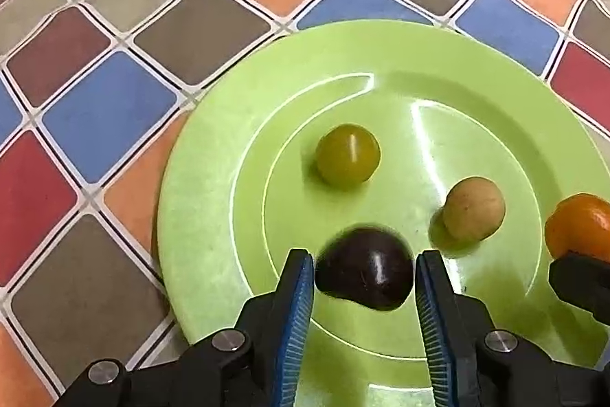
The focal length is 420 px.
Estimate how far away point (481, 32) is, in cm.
27.8
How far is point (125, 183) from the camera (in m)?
0.187
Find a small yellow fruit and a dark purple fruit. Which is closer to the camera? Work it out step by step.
Small yellow fruit: pixel (473, 210), depth ≈ 17.5 cm
Dark purple fruit: pixel (367, 266), depth ≈ 11.3 cm
Compare the depths: 11.3 < 17.5
Closer: dark purple fruit
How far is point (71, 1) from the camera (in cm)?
25.0
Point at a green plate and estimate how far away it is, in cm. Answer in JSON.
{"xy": [450, 111], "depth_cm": 22.8}
